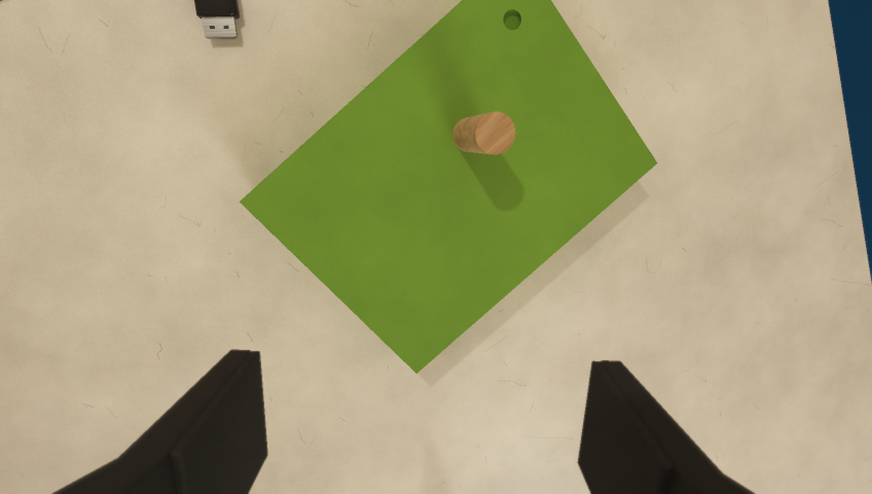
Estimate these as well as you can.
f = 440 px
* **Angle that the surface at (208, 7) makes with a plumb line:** 90°
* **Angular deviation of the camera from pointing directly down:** 16°
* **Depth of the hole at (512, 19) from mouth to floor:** 0.4 cm
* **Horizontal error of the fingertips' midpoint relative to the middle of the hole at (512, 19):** 12.0 cm
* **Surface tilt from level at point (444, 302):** 0°
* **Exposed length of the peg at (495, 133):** 4.3 cm
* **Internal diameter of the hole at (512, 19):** 0.9 cm
